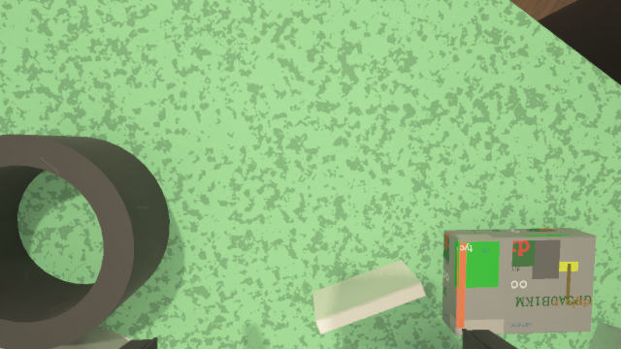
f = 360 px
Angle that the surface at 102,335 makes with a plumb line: 0°
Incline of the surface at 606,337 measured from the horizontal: 90°
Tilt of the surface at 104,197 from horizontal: 0°
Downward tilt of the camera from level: 85°
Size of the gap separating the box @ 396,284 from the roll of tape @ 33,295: 9.4 cm
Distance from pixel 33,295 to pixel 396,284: 19.9 cm
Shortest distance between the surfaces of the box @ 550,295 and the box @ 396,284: 2.4 cm
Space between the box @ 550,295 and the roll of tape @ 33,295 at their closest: 17.0 cm
